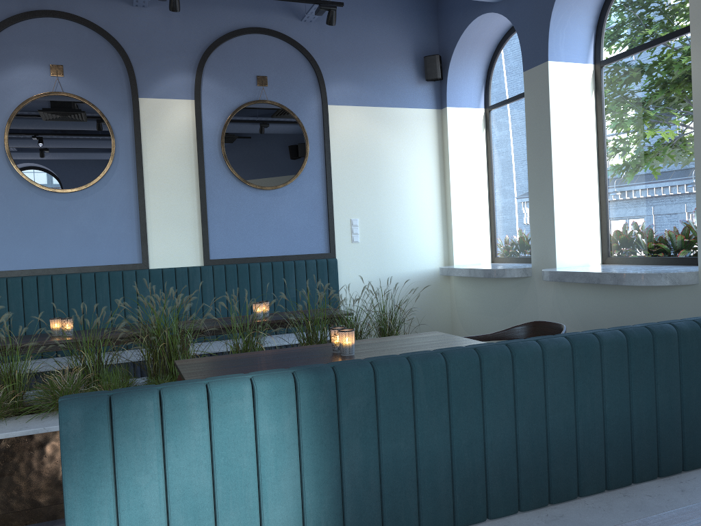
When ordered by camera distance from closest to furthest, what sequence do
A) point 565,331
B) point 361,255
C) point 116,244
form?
point 565,331
point 116,244
point 361,255

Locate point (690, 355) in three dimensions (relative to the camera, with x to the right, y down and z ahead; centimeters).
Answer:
(114, 31, 203)

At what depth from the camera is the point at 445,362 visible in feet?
5.62

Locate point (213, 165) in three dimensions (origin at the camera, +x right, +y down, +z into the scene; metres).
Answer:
(-1.27, -0.91, 5.66)

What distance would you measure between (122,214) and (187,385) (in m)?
4.29

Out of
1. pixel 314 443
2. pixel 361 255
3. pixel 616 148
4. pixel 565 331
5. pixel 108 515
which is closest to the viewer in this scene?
pixel 108 515

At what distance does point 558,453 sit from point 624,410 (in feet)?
0.92

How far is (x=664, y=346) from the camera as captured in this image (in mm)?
1989

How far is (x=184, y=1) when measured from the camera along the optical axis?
555cm

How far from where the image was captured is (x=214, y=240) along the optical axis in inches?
223

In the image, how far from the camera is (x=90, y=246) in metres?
5.28

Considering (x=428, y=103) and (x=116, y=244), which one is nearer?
(x=116, y=244)

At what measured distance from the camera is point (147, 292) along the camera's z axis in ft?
17.7

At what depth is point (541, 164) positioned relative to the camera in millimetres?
5066

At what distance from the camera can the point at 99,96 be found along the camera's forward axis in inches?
209

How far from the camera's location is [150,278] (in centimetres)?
539

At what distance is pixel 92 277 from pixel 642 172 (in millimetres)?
4595

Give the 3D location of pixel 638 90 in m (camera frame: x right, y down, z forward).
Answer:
(2.24, -1.34, 4.72)

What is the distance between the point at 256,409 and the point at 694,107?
137 inches

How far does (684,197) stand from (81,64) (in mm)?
4975

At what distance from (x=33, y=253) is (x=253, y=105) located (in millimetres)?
2345

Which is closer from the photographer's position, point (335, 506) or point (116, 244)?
point (335, 506)
